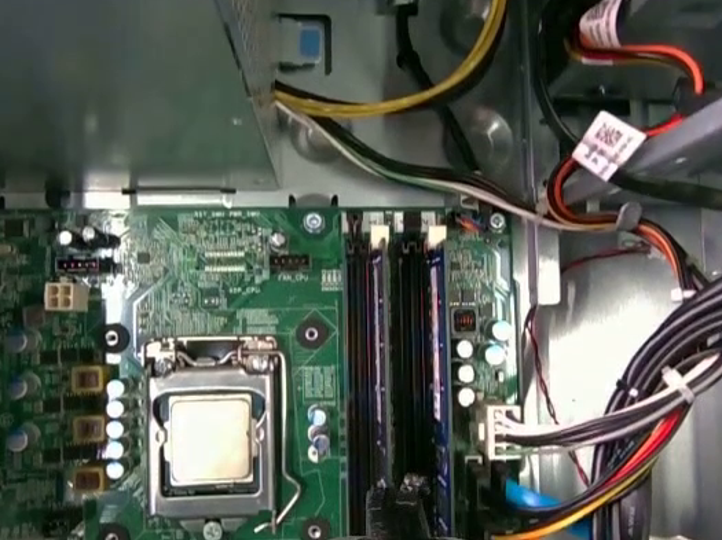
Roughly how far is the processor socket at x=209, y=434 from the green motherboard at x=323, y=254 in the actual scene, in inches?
~3.2 inches.
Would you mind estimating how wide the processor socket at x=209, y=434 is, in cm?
~3.3 centimetres.
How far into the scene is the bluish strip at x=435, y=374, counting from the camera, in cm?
~19.8 centimetres.
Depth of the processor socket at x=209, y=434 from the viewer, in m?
~0.201 metres.
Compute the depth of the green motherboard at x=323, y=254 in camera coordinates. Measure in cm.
~21.4 centimetres.
